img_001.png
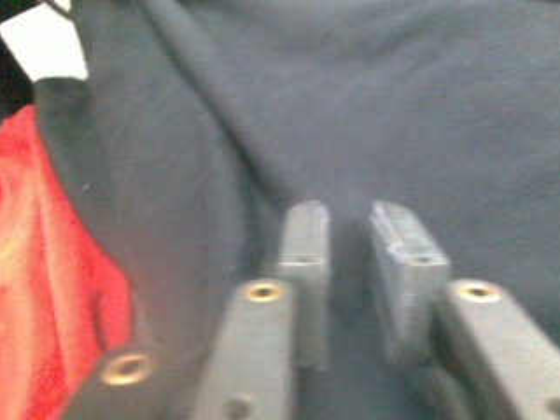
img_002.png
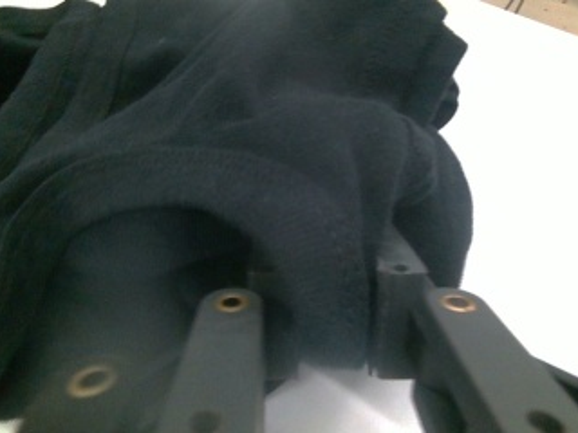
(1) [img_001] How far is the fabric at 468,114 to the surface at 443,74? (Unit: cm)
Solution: ~2.4 cm
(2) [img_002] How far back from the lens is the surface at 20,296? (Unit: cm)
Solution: Approximately 8.8 cm.
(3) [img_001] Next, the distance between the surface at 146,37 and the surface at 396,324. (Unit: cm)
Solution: Roughly 18.0 cm in a straight line.
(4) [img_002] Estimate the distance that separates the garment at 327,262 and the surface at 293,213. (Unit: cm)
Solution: That's roughly 1.2 cm.
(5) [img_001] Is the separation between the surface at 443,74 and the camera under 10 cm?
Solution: no
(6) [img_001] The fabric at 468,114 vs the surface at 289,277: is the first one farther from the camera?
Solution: yes
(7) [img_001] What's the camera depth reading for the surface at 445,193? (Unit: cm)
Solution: 12.3 cm, roughly.
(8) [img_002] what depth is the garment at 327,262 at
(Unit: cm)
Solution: The depth is 7.6 cm.
